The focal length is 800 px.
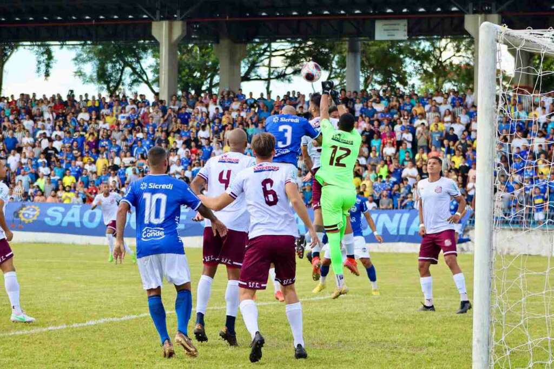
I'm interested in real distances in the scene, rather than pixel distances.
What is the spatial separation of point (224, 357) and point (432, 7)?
30394 mm

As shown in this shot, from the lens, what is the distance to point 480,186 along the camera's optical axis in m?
6.79

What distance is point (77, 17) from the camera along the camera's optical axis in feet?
135

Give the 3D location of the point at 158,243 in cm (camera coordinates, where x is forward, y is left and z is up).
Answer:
(802, 120, -59)

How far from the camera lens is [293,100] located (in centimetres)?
3297

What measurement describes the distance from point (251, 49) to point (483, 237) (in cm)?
5237

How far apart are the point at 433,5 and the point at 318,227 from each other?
82.2ft

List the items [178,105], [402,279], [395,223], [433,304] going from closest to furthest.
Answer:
[433,304]
[402,279]
[395,223]
[178,105]

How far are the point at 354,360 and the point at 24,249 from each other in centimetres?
2055

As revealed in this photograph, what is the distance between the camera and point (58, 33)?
43.1 m

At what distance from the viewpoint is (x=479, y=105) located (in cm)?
680

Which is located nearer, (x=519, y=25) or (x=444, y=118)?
(x=444, y=118)

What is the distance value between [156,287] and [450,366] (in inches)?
119

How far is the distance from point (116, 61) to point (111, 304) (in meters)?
52.0

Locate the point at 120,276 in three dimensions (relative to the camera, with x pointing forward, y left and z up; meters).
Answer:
(16.88, 3.32, -1.95)

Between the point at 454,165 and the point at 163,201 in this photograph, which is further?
the point at 454,165

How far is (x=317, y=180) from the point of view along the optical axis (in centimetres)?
1228

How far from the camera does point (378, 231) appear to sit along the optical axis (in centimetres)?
2617

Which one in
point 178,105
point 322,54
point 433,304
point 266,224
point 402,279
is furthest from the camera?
point 322,54

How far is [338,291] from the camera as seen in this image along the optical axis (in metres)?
11.5

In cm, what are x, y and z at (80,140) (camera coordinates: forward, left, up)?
(3503, 865, 192)

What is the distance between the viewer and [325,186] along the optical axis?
11688mm

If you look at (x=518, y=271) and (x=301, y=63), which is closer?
(x=518, y=271)
